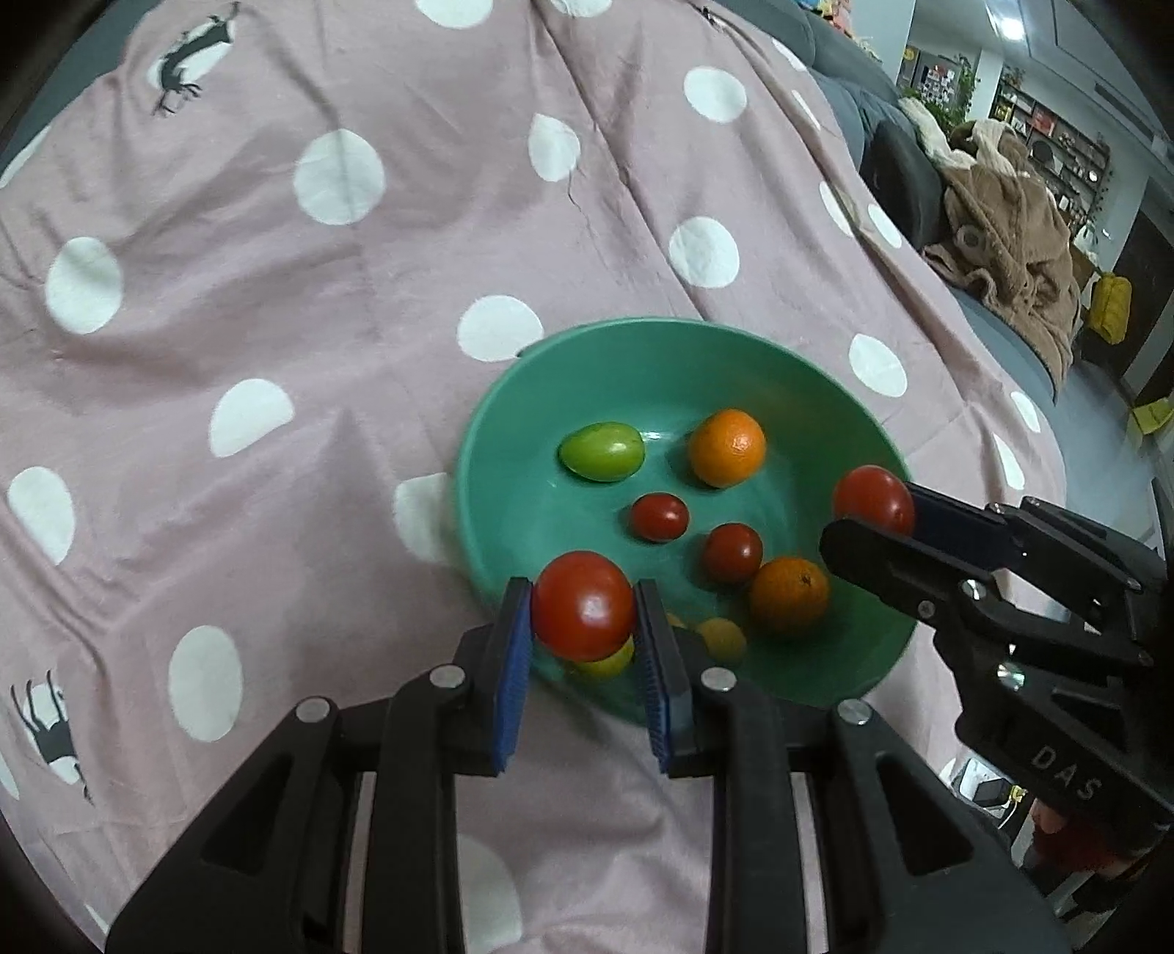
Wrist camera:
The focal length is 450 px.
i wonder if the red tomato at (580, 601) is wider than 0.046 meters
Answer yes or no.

No.

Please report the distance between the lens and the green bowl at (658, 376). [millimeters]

249 millimeters.

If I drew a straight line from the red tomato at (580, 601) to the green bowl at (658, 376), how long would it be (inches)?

6.9 inches.

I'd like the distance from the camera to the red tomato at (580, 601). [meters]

0.103 meters.

